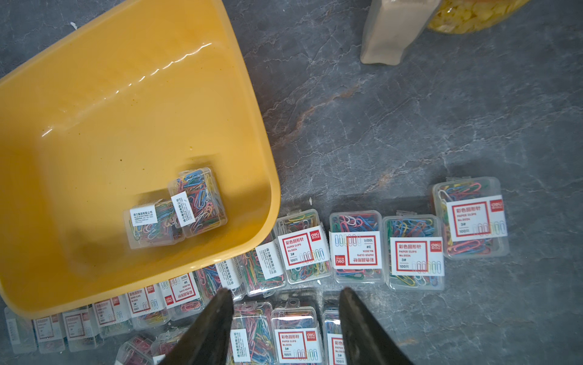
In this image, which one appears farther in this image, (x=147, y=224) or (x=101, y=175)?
(x=101, y=175)

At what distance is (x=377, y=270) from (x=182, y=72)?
0.31 meters

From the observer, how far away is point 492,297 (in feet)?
0.69

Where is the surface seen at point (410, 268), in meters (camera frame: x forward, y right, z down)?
(0.200, 0.123, 0.079)

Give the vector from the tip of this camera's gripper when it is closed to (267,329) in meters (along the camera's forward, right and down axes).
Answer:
(0.136, -0.021, 0.105)

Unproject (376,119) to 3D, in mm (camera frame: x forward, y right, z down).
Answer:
(226, 102, -64)

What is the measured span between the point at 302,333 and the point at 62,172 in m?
0.39

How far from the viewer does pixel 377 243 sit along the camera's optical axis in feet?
0.67

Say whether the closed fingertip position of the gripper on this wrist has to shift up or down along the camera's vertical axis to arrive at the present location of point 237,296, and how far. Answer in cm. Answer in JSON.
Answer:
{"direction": "down", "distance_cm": 7.4}

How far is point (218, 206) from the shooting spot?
24.5cm

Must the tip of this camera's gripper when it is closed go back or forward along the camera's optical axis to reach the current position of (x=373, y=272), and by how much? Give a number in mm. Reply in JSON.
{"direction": "forward", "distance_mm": 111}

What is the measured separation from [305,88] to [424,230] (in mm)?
189

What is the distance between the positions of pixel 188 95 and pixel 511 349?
444 millimetres

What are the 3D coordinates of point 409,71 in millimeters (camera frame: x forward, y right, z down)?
(219, 134, -111)

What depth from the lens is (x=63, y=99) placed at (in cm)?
26.6

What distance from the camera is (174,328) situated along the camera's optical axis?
274mm

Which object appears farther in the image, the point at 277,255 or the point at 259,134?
the point at 277,255

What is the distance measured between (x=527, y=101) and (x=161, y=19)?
14.93 inches

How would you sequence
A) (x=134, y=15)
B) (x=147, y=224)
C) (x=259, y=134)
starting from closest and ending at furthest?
1. (x=259, y=134)
2. (x=134, y=15)
3. (x=147, y=224)

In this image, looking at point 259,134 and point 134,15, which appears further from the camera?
point 134,15

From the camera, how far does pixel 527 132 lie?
20.2 centimetres

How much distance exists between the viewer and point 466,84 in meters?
0.21

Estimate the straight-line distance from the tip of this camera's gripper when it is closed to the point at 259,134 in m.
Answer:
0.12

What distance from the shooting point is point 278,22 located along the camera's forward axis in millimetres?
243

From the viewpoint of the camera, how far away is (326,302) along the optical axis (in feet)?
0.79

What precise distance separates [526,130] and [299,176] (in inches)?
9.07

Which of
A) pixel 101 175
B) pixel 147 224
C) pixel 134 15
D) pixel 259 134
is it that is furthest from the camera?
pixel 101 175
